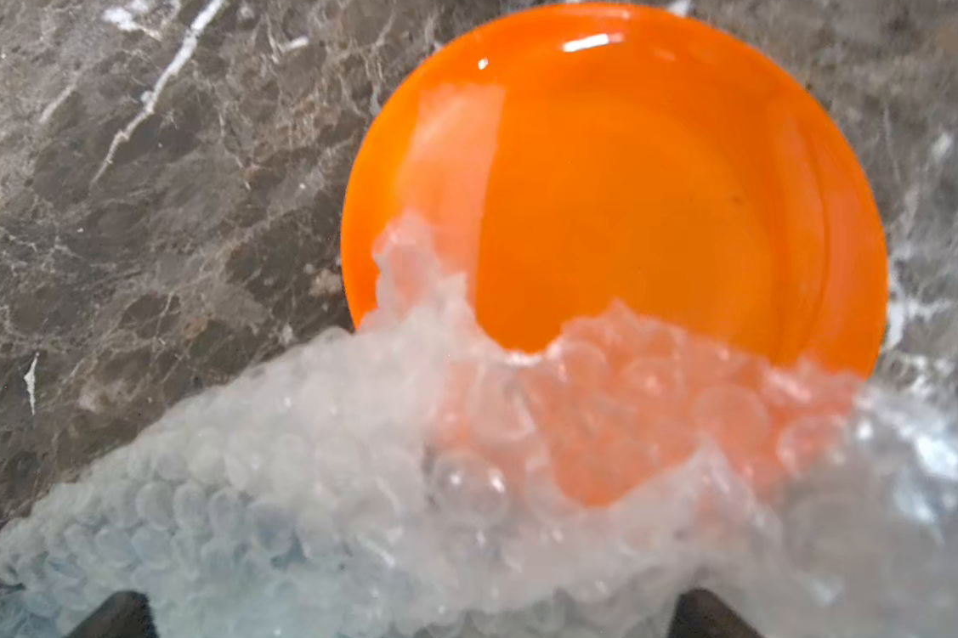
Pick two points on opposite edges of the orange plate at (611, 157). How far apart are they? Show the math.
Physical size ≈ 14.8 cm
Edges: (355, 162), (872, 199)
Size in pixels = √((872 − 355)² + (199 − 162)²) = 518 px
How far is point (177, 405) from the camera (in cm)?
17.6
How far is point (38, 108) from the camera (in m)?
0.215
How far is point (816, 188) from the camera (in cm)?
16.4
